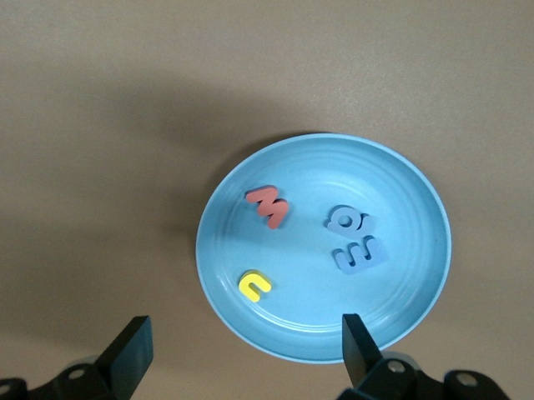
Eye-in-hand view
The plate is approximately 194 mm in width.
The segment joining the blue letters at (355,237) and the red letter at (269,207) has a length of 74 mm.
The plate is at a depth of 263 mm.
